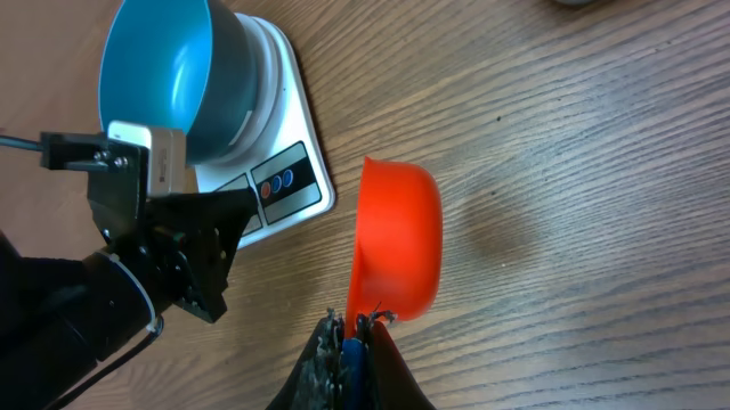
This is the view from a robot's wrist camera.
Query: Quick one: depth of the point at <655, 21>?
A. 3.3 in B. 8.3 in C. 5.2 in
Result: B.
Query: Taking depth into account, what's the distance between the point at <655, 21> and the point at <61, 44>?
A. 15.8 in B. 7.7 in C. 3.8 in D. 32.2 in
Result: D.
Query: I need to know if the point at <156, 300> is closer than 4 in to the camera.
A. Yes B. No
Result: B.
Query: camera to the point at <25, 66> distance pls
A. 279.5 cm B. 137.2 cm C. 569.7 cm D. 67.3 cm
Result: D.
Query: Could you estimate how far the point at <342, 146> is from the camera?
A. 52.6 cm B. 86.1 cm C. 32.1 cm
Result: C.
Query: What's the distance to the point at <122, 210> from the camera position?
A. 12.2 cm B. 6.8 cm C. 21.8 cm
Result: C.
